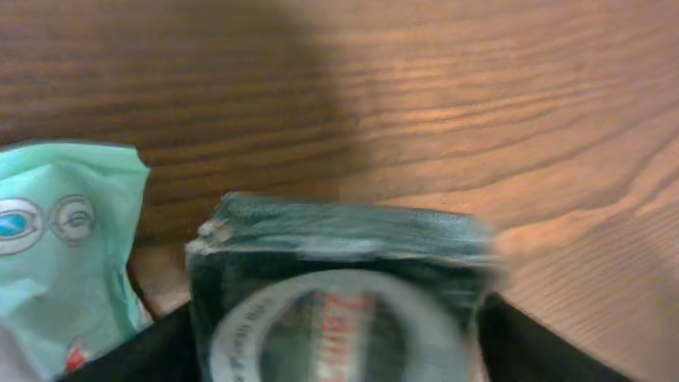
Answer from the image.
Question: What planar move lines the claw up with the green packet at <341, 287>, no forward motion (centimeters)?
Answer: right 0.1, up 2.2

